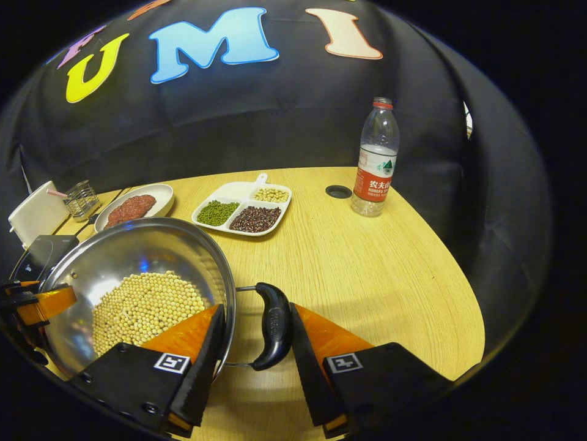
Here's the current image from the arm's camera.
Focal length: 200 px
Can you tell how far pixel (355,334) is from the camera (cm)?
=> 16.7 cm
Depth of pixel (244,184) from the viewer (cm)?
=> 41.9 cm
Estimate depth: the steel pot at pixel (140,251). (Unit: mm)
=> 199 mm
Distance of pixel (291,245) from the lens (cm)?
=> 28.6 cm
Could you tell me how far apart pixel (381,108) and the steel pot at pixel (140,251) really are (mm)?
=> 429 mm
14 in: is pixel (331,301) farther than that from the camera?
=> No
